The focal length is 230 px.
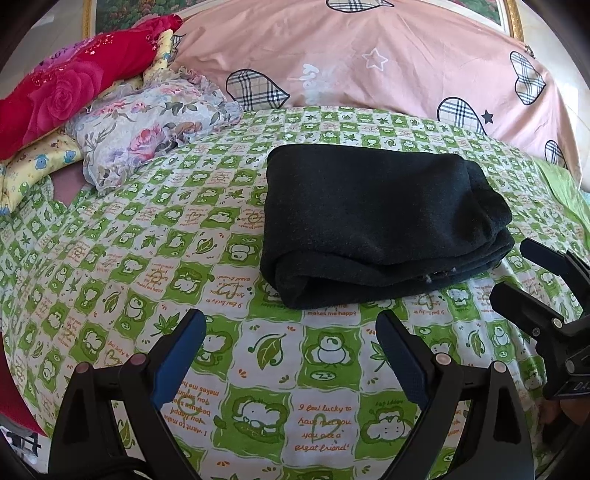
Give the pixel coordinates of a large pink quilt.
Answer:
(368,55)

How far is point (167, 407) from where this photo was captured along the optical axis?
102 millimetres

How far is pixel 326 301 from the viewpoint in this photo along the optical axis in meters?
0.15

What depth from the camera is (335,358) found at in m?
0.13

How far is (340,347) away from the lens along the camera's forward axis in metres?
0.14

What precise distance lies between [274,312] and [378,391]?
91mm

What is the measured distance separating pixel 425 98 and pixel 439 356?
1.990 ft

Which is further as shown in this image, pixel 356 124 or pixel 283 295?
pixel 356 124

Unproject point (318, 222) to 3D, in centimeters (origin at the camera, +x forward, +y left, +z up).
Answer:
(14.0, -1.8, 1.6)

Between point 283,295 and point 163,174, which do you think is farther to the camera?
point 163,174

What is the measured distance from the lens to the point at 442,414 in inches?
1.57

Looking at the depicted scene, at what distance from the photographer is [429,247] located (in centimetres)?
14.3

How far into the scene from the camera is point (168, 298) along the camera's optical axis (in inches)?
6.71

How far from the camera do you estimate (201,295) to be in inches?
6.79

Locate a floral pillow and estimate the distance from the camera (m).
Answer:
[147, 133], 0.369 m

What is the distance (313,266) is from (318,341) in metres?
0.05

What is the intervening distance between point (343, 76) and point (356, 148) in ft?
1.24

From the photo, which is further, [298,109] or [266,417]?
[298,109]

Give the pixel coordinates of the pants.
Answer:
(372, 221)

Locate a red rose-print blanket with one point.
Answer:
(74, 77)

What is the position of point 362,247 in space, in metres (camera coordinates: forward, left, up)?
(0.141, -0.046, 0.001)

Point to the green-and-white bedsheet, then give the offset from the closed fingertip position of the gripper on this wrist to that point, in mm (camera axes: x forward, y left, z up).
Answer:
(129, 258), offset (76, 178, 23)
